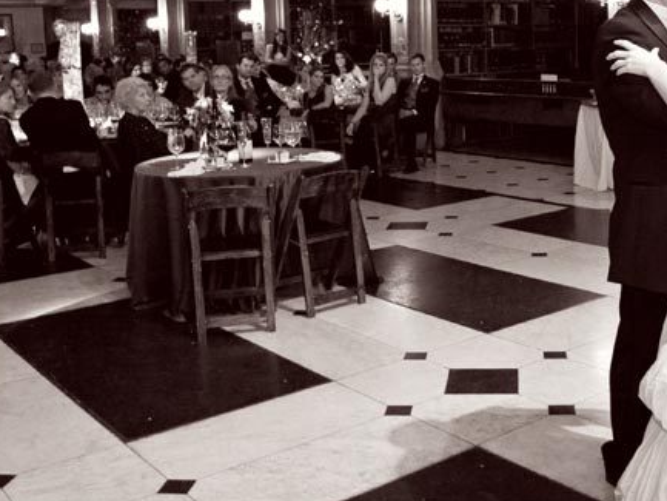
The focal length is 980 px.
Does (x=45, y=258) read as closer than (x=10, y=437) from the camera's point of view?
No

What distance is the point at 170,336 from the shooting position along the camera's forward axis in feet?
16.8

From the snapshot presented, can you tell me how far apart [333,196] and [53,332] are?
1698 millimetres

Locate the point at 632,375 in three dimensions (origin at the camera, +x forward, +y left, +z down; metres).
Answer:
(2.83, -0.88, 0.37)

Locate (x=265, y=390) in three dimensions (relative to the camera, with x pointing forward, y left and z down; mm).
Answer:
(4228, 282, 591)

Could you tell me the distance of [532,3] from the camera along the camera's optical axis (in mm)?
14586

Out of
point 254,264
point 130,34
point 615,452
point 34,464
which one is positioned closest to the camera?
point 615,452

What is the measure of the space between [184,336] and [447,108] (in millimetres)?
8033

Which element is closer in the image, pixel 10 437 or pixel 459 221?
pixel 10 437

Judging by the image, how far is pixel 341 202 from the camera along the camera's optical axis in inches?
229

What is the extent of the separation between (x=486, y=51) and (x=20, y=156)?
28.1 ft

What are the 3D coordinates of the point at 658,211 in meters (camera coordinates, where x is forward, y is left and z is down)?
(2.59, -0.88, -0.10)

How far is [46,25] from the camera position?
25.0m

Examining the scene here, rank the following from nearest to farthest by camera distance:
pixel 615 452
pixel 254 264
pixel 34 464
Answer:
pixel 615 452 < pixel 34 464 < pixel 254 264

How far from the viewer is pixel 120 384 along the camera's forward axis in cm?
445

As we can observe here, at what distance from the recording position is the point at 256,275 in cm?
538

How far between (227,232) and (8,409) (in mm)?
1667

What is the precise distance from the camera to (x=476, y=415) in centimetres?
379

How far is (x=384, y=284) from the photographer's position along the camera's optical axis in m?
5.92

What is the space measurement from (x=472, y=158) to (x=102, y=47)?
43.7 ft

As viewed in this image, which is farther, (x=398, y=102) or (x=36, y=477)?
(x=398, y=102)

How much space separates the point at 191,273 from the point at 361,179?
1020 millimetres

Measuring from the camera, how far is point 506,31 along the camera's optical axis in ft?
47.0
